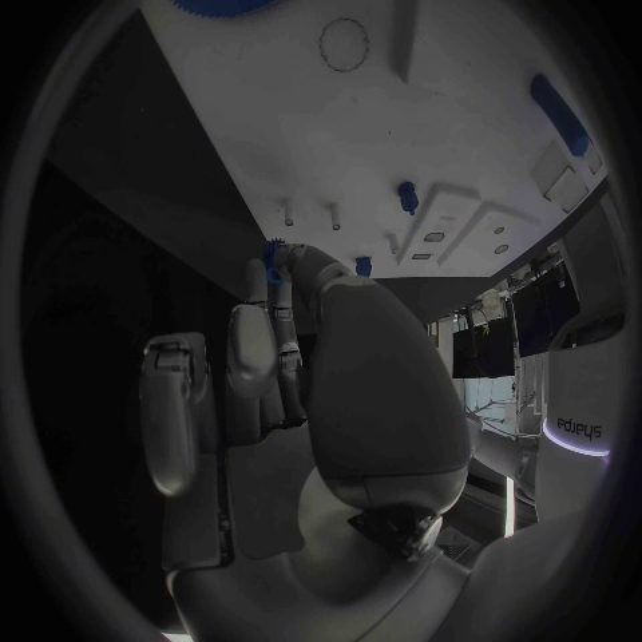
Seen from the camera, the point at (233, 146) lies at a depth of 0.089 meters.
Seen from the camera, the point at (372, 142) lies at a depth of 0.091 meters.
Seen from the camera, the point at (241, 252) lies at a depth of 0.207 meters.
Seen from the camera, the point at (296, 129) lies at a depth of 0.084 meters.
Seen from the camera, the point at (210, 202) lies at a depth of 0.131 meters.
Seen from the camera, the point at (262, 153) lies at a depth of 0.097 meters.
